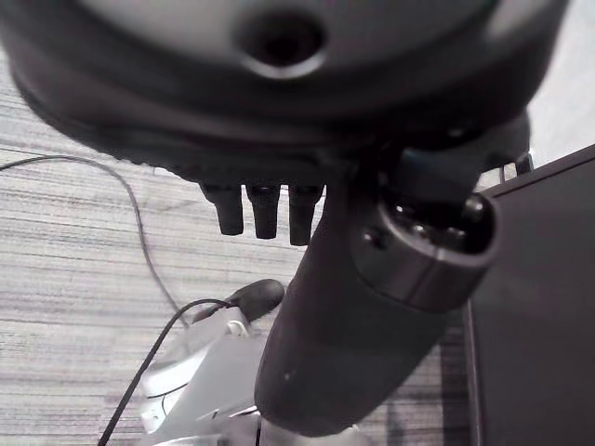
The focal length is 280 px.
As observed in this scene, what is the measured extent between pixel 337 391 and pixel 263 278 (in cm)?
57.4

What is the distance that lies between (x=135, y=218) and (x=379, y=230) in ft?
2.209

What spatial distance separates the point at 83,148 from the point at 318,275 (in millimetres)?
757

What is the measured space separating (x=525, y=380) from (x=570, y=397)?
0.053 m

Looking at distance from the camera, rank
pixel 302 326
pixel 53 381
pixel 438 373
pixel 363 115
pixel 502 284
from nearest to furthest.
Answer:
pixel 363 115 < pixel 302 326 < pixel 502 284 < pixel 53 381 < pixel 438 373

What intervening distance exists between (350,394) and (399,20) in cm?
10.1

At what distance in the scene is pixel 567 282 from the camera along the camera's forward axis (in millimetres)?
316

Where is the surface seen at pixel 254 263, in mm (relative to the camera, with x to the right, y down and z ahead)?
(-107, 70, 661)

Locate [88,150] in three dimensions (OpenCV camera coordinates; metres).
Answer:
(-0.473, -0.189, 0.621)

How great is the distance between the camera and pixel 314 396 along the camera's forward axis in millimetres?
108

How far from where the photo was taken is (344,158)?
0.055m

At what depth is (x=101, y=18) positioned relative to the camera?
0.037 meters

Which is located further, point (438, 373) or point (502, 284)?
point (438, 373)

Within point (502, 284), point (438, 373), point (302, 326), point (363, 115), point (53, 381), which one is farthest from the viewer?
point (438, 373)

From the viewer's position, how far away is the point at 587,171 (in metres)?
0.307

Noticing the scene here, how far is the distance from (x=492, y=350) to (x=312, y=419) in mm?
407

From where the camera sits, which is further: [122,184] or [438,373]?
[438,373]

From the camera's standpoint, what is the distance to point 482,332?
42.0 cm

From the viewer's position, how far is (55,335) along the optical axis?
0.540m

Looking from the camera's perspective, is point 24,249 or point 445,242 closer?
point 445,242

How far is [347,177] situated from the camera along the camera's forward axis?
0.202ft

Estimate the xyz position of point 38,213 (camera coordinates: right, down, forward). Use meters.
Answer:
(-0.542, -0.044, 0.572)

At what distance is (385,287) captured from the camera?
0.212 ft
